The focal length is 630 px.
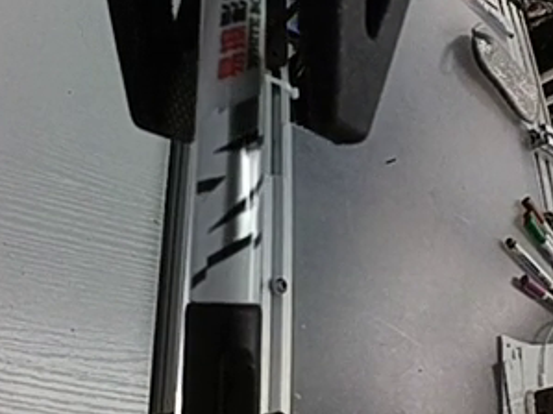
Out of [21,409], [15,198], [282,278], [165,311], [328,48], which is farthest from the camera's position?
[282,278]

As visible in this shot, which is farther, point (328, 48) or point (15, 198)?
point (15, 198)

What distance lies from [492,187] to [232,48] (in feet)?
2.147

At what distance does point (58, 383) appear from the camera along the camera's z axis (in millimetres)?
337

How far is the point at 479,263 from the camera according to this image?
62.8 centimetres

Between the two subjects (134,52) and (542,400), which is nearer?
(134,52)

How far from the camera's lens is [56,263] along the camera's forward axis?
358 mm

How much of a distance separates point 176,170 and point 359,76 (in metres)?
0.353

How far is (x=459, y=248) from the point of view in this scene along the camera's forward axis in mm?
611

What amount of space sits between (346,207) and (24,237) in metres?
0.268

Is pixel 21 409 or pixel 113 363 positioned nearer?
pixel 21 409

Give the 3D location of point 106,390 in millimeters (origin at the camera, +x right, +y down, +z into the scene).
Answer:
(-98, 111, 354)

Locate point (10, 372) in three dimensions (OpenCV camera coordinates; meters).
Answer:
(-0.144, 0.095, 0.320)

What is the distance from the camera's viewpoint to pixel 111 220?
0.390 metres

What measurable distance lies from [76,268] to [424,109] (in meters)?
0.419

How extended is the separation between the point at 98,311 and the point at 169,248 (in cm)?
6.9

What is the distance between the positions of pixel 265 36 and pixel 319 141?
43.2cm

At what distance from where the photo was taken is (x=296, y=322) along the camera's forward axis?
0.451m

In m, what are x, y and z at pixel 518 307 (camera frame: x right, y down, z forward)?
(0.264, 0.115, 0.654)

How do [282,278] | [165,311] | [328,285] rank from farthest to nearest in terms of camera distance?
[328,285] → [282,278] → [165,311]

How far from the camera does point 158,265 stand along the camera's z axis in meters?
0.402

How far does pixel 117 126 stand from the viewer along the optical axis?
41.2 cm

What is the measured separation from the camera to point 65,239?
36.5 centimetres
